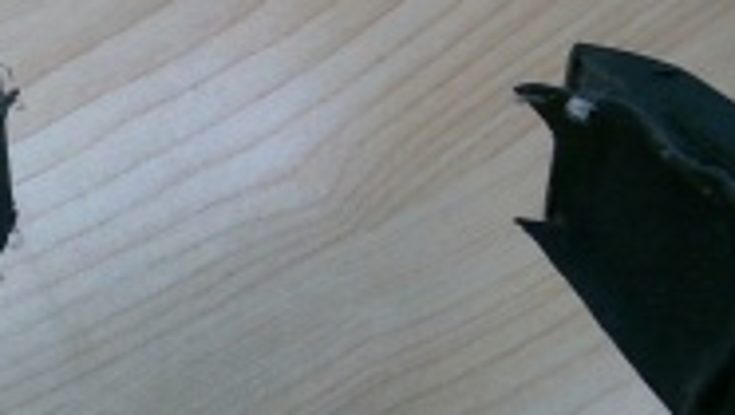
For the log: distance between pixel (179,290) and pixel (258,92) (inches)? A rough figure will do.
Around 2 inches, point to point.
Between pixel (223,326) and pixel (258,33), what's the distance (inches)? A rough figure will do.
It comes to 3 inches.
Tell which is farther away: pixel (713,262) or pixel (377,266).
It's pixel (377,266).
